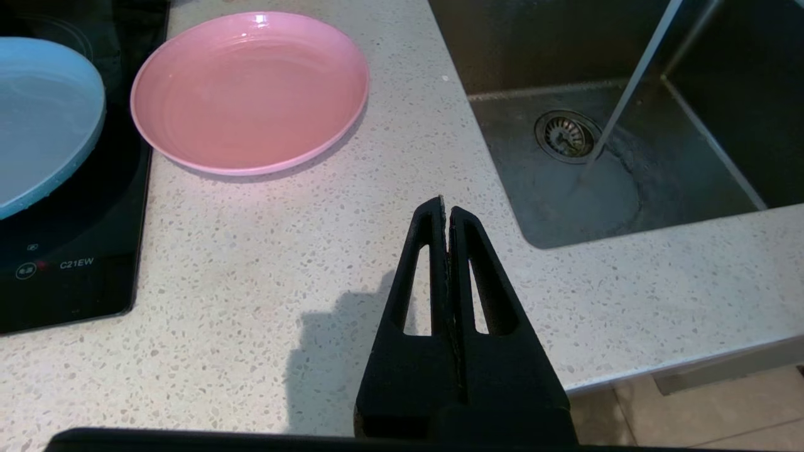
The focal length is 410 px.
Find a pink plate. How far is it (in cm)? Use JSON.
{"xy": [250, 90], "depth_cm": 36.5}
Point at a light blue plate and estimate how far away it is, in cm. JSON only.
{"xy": [43, 120], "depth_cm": 32.6}
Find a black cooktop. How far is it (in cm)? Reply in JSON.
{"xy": [69, 250], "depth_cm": 27.8}
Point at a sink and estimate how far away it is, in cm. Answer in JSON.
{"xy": [627, 144], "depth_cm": 65.1}
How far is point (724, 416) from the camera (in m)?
1.015
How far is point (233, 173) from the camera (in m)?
0.295
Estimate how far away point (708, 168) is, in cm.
63.2
